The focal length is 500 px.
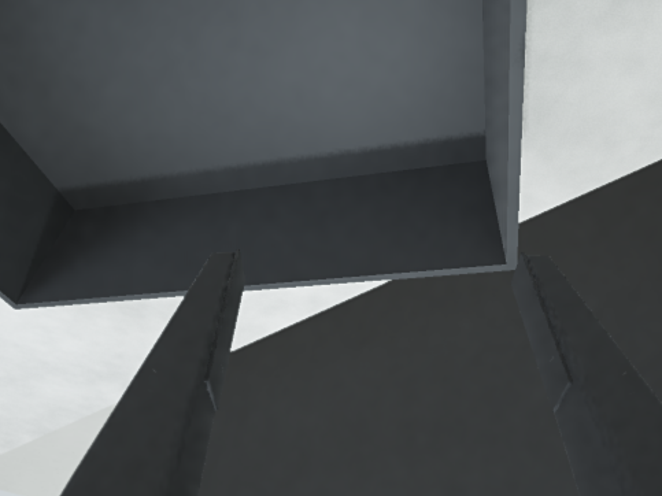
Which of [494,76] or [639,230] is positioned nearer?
[494,76]

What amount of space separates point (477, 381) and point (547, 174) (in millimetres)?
407

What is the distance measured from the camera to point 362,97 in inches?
10.74

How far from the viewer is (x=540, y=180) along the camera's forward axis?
0.309m

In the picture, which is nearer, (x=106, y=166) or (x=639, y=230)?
(x=106, y=166)

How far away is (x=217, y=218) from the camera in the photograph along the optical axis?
1.053ft

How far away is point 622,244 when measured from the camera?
0.603 metres

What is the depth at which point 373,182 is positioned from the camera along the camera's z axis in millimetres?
308

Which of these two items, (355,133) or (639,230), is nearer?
(355,133)

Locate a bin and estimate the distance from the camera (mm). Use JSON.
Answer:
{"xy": [217, 89], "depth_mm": 278}

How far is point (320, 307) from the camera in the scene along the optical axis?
0.438m

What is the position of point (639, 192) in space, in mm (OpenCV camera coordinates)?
(396, -71, 624)

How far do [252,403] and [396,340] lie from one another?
334 millimetres

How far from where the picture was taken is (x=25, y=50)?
270mm

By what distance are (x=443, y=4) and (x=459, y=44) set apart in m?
0.022

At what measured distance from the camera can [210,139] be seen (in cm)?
30.4

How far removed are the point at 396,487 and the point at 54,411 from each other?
0.449m

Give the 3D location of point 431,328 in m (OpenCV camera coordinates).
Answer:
(0.150, 0.119, 0.748)
